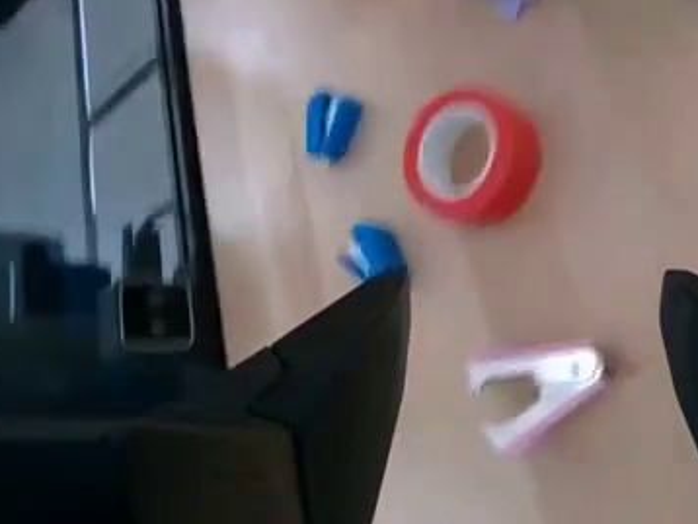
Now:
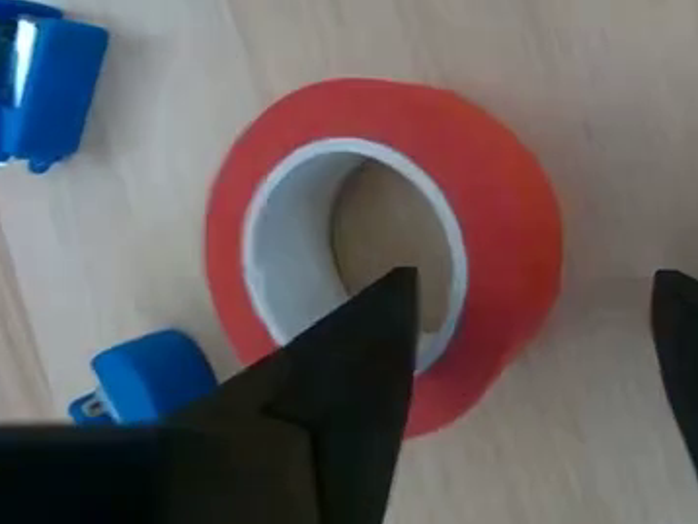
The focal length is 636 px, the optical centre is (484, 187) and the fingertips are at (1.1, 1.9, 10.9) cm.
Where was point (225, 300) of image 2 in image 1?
[410, 179]
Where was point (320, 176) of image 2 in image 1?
[449, 129]
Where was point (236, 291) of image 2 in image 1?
[414, 174]
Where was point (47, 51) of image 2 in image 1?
[339, 112]
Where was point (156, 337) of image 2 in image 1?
[371, 229]
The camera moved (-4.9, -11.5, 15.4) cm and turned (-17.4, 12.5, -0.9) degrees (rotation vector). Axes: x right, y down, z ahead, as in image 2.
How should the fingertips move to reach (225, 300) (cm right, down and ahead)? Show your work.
In image 1: (410, 179)
Lens distortion: small
Corrected for the turn = (410, 179) rotated by (17.4, -12.5, 0.9) degrees = (256, -30)
Disparity in y = -30 - 300 = -330 px
Pixels from centre = -30 - 187 = -217 px
Depth = (focal length · move down - pixels from centre · move ahead) / disparity = (636 · (-11.5) - (-217) · 15.4) / (-330) = (-7314 - (-3341.8)) / (-330) = -3972.2 / (-330) = 12.0 cm
Right of the camera = (x - centre x) · depth / focal length = (225 - 484) · 12.0 / 636 = -4.9 cm
Down from the camera = (y - centre y) · depth / focal length = (300 - 187) · 12.0 / 636 = 2.1 cm
From the fingertips = (right, down, depth) - fingertips = (-4.9, 2.1, 12.0) - (1.1, 1.9, 10.9) = (-6.0, 0.2, 1.1) cm
If I closed now, would that point be between the fingertips? no
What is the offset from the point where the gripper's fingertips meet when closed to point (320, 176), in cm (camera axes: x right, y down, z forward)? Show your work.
In image 1: (449, 129)
Lens distortion: small
Corrected for the turn = (449, 129) rotated by (17.4, -12.5, 0.9) degrees = (299, -87)
Disparity in y = -87 - 176 = -263 px
Pixels from centre = -87 - 187 = -274 px
Depth = (focal length · move down - pixels from centre · move ahead) / disparity = (636 · (-11.5) - (-274) · 15.4) / (-263) = (-7314 - (-4219.6)) / (-263) = -3094.4 / (-263) = 11.8 cm
Right of the camera = (x - centre x) · depth / focal length = (320 - 484) · 11.8 / 636 = -3.0 cm
Down from the camera = (y - centre y) · depth / focal length = (176 - 187) · 11.8 / 636 = -0.2 cm
From the fingertips = (right, down, depth) - fingertips = (-3.0, -0.2, 11.8) - (1.1, 1.9, 10.9) = (-4.1, -2.1, 0.9) cm
If I closed now, would that point be between the fingertips? maybe
